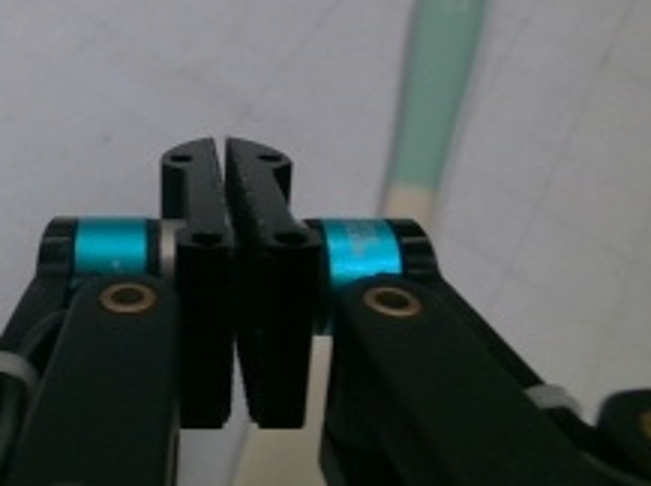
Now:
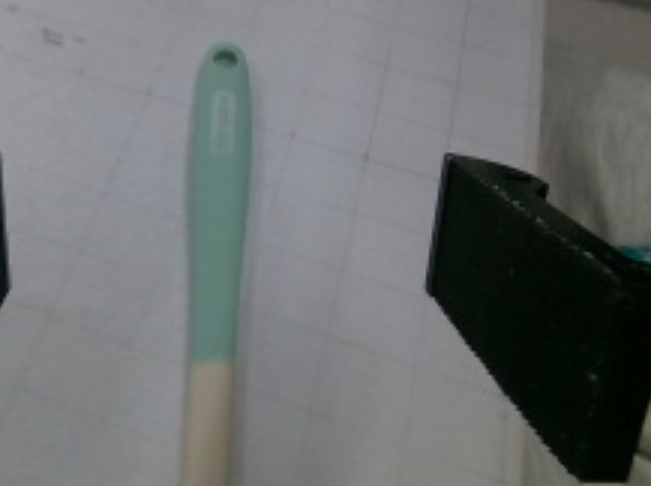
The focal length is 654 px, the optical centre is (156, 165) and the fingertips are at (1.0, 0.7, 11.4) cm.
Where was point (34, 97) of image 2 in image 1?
out of view
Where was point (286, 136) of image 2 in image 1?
[519, 21]
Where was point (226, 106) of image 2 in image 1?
out of view
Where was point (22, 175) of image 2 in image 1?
out of view
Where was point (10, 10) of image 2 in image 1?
out of view
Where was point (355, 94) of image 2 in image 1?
[601, 2]
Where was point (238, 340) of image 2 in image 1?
[443, 178]
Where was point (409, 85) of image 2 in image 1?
out of view
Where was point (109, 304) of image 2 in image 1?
[309, 117]
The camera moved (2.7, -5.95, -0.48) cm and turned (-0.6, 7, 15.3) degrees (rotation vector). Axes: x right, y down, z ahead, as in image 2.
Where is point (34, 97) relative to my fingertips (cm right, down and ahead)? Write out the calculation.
Match in image 1: out of view, so can't triangulate
Depth by eye ~ 21.4 cm
Right of the camera = (x - centre x) * depth / focal length = (34 - 156) * 21.4 / 654 = -4.0 cm
Down from the camera = (y - centre y) * depth / focal length = (97 - 165) * 21.4 / 654 = -2.2 cm
Offset = (right, down, depth) - fingertips = (-4.0, -2.2, 21.4) - (1.0, 0.7, 11.4) = (-5.0, -2.9, 10.0) cm
Between the fingers? no
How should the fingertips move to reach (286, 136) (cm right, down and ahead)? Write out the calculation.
Match in image 1: (519, 21)
Lens distortion: small
With the camera's turn undone = (519, 21) rotated by (0.6, -7, -15.3) degrees = (374, -54)
Parallax in y = -54 - 136 = -190 px
Pixels from centre = -54 - 165 = -219 px
Depth = (focal length * move down - pixels from centre * move ahead) / parallax = (654 * (-5.95) - (-219) * (-0.48)) / (-190) = (-3891.3 - 105.12) / (-190) = -3996.42 / (-190) = 21.0 cm
Right of the camera = (x - centre x) * depth / focal length = (286 - 156) * 21.0 / 654 = 4.2 cm
Down from the camera = (y - centre y) * depth / focal length = (136 - 165) * 21.0 / 654 = -0.9 cm
Offset = (right, down, depth) - fingertips = (4.2, -0.9, 21.0) - (1.0, 0.7, 11.4) = (3.2, -1.6, 9.6) cm
Between the fingers? no
